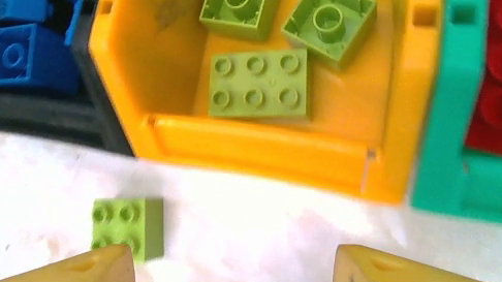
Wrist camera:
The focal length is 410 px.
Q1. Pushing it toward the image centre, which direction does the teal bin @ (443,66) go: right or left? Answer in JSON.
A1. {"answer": "left"}

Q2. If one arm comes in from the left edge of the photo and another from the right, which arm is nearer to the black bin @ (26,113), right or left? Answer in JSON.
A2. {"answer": "left"}

